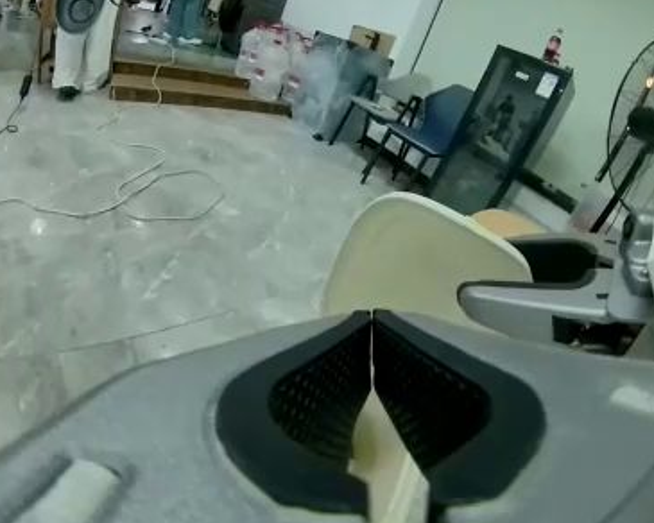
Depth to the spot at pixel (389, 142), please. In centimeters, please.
approx. 208.7 cm
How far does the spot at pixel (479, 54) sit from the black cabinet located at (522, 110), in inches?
approx. 42.4 in
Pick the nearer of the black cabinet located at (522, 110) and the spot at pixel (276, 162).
the black cabinet located at (522, 110)
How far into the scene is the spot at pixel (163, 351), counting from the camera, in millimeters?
approx. 656 mm
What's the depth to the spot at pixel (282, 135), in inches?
approx. 72.7 in
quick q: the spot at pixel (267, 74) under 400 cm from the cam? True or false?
true
